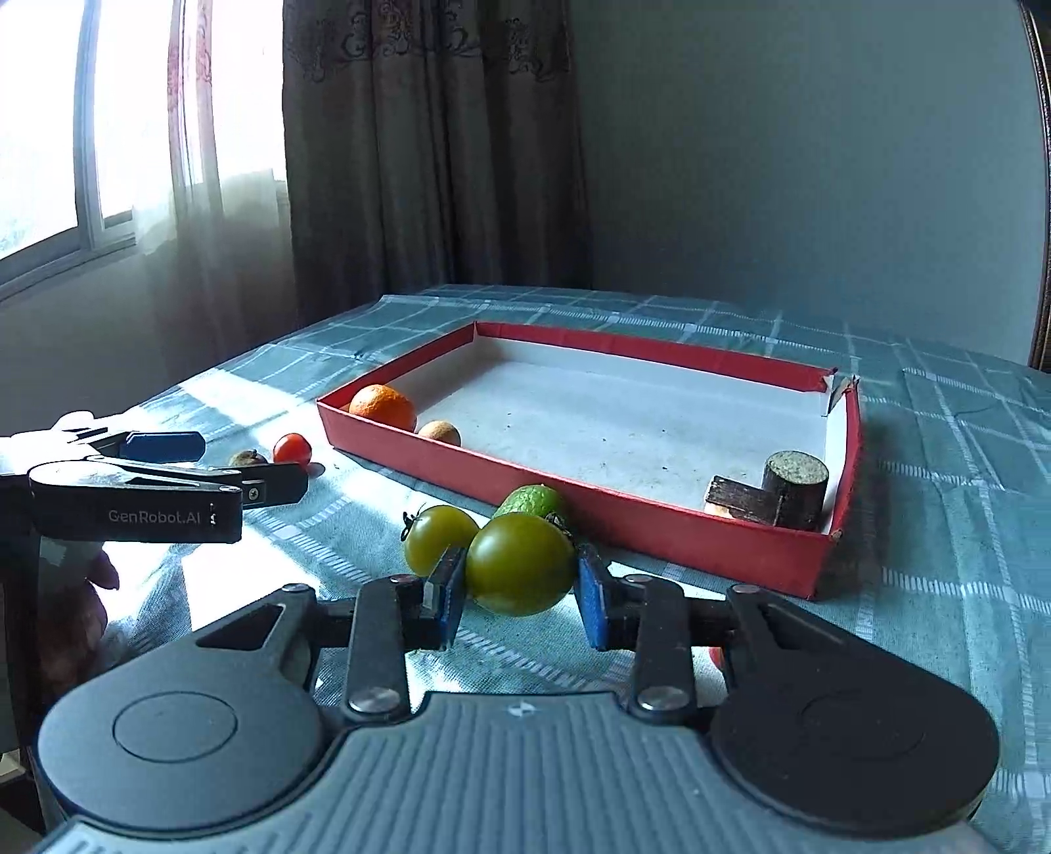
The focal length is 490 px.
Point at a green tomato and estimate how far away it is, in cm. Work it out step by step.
Position in the image: (443, 526)
Edge pixels: (404, 554), (463, 511)
Apparent span = √((463 − 404)² + (554 − 511)²) = 73 px
True span ≈ 3.1 cm
Depth = focal length × true span ÷ apparent span = 490 × 3.1 ÷ 73 = 20.8 cm
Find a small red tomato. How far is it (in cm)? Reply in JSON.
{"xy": [293, 449], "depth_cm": 29.3}
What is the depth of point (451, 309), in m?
0.64
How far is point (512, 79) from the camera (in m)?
1.03
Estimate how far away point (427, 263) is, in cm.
100.9
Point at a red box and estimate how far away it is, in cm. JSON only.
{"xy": [779, 558], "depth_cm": 17.2}
